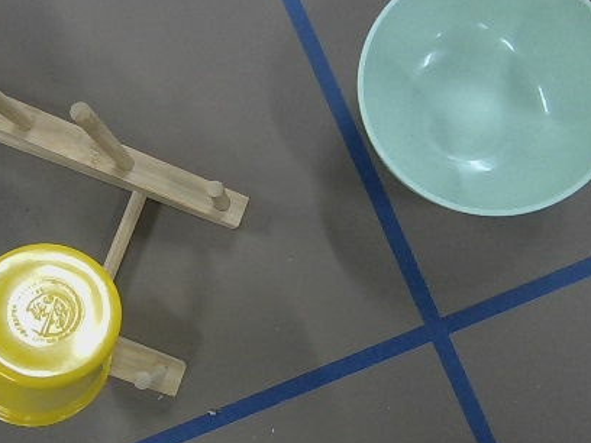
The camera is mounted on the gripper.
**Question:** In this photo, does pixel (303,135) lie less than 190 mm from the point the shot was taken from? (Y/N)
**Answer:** N

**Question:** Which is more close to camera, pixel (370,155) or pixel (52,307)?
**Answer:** pixel (52,307)

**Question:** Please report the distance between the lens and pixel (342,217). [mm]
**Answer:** 397

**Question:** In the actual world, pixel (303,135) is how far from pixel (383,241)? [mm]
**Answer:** 78

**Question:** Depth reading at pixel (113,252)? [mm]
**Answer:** 383

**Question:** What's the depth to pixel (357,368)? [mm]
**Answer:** 386

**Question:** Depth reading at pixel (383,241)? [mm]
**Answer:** 396

